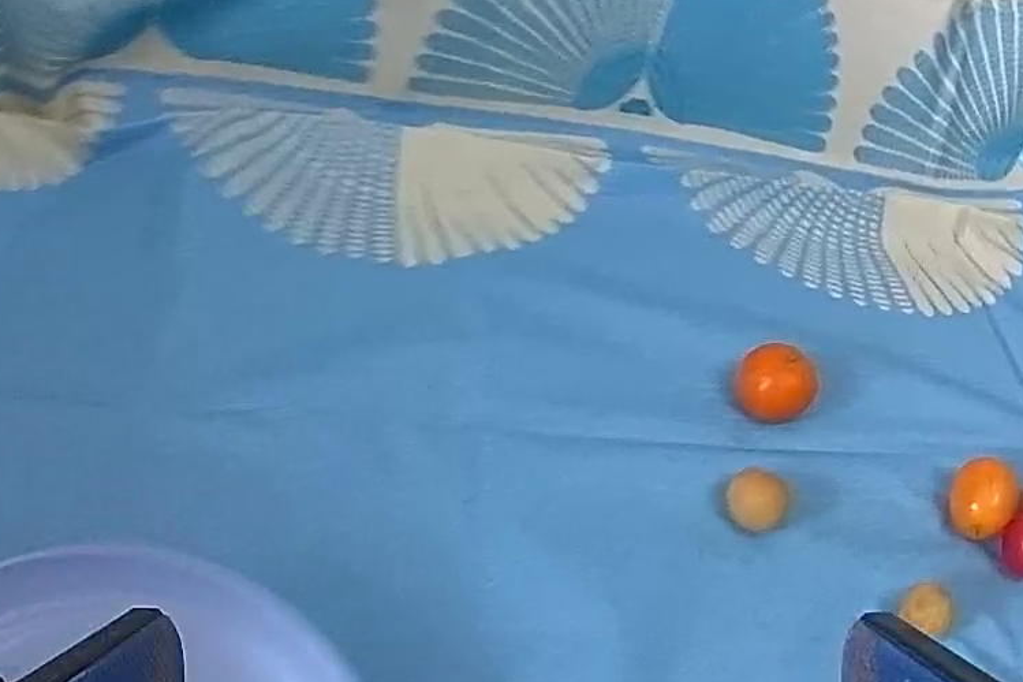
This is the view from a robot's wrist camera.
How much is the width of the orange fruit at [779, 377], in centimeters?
3.9 cm.
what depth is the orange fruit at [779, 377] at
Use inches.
18.3 in.
